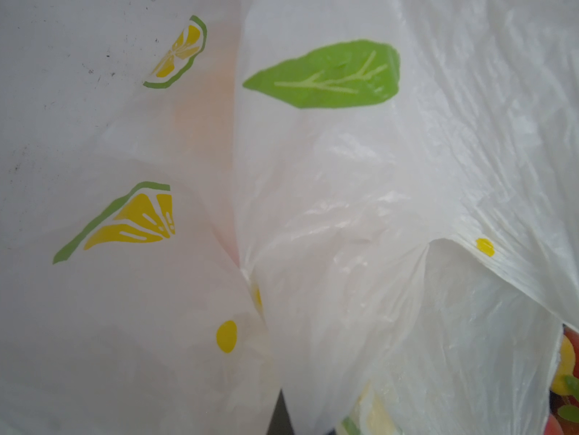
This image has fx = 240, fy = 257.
How wide is the lemon slice at pixel x=174, y=64, so I know how far to open the claw? Give it in centimetres. Reply in plain English. Answer: Probably around 2.5 centimetres.
distance the lemon slice at pixel x=174, y=64 and the plastic bag at pixel x=107, y=332
Give it in centimetres. Reply in plain English. Answer: It's about 22.2 centimetres.
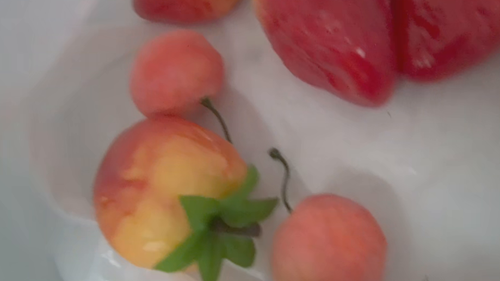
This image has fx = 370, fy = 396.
How wide is the small peach-coloured fruit at pixel x=178, y=65, so I know how far to open the claw? Give it in centimetres. Reply in plain English. Answer: Probably around 4.4 centimetres.
